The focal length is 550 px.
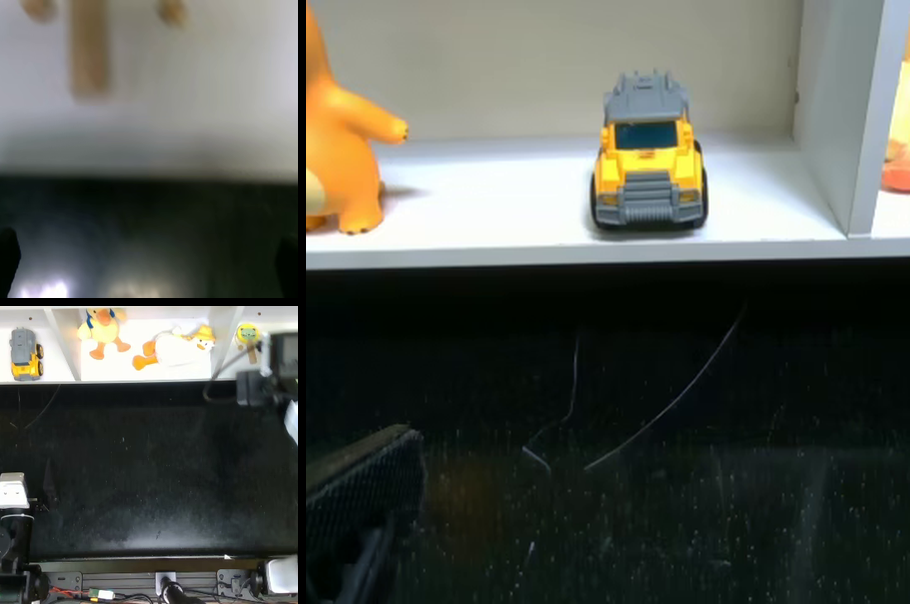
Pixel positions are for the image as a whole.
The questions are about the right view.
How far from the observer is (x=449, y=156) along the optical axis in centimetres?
43.9

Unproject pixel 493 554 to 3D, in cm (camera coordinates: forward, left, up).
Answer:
(25.3, 5.2, -11.5)

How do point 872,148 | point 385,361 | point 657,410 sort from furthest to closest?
point 385,361
point 657,410
point 872,148

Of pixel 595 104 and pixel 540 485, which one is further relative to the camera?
pixel 595 104

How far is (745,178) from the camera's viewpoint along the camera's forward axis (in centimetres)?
35.7

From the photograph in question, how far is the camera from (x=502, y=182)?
384mm

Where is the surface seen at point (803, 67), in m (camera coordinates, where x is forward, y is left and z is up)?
(0.379, -0.141, 0.168)

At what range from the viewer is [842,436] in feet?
0.936

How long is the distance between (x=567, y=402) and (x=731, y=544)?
13.1 cm

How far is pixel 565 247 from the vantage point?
302 millimetres

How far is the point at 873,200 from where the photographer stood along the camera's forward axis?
0.271 metres

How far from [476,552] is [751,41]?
381 millimetres

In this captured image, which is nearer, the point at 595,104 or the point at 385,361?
the point at 385,361

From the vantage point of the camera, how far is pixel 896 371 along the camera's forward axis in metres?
0.322

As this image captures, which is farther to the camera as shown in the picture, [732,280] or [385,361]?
[732,280]

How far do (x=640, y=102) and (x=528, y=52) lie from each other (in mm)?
185

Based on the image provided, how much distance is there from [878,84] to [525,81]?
286 millimetres

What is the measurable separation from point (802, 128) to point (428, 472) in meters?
0.334

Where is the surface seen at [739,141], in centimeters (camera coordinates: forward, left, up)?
(41.7, -10.3, 12.5)

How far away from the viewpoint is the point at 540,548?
25.3 cm

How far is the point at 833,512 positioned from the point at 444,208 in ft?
0.937

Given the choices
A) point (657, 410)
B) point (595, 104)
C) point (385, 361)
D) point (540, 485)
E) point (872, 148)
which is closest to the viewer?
point (872, 148)

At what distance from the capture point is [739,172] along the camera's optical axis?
14.41 inches
